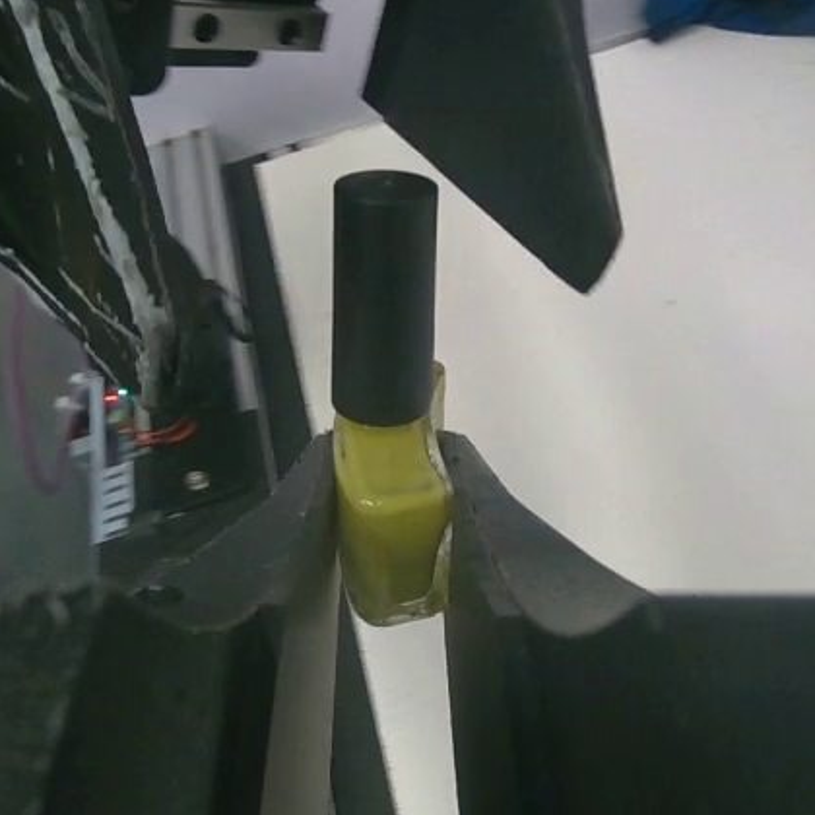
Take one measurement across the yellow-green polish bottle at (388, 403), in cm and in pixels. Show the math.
Physical span: about 7.0 cm
Opposite edges: (377, 170), (400, 622)
Span in the image = sqrt((400 - 377)^2 + (622 - 170)^2) = 453 px
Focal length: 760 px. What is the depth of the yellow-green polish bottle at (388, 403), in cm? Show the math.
Depth = focal length * physical span / span in the image = 760 * 7.0 / 453 = 11.7 cm
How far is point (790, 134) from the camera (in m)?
0.61
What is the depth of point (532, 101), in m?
0.14
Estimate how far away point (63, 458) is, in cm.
56.4
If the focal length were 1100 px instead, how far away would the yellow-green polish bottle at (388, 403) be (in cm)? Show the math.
Depth = focal length * physical span / span in the image = 1100 * 7.0 / 453 = 17.0 cm
